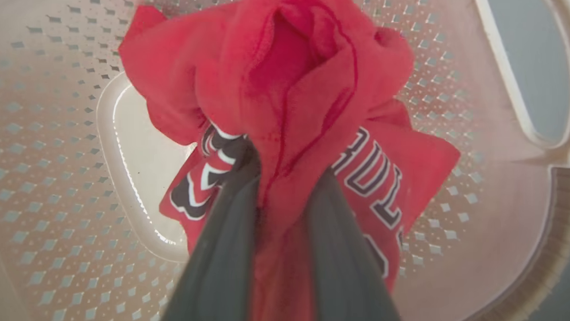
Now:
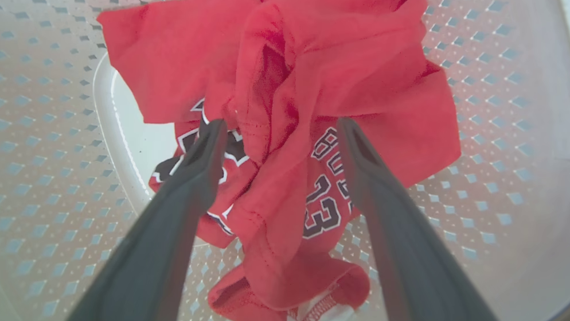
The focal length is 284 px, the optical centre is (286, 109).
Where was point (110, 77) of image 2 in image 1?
[112, 105]
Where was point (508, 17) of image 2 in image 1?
[451, 46]
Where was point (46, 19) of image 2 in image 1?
[60, 54]
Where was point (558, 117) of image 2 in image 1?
[496, 125]
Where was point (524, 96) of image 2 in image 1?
[470, 110]
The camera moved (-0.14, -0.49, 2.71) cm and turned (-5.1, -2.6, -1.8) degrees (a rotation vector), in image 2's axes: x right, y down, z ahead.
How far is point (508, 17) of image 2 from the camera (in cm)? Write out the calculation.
In image 1: (451, 46)
Lens distortion: too large to triangulate
Estimated depth ≈ 15.0 cm
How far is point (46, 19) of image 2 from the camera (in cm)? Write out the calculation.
In image 1: (60, 54)
Lens distortion: too large to triangulate
Estimated depth ≈ 15.9 cm
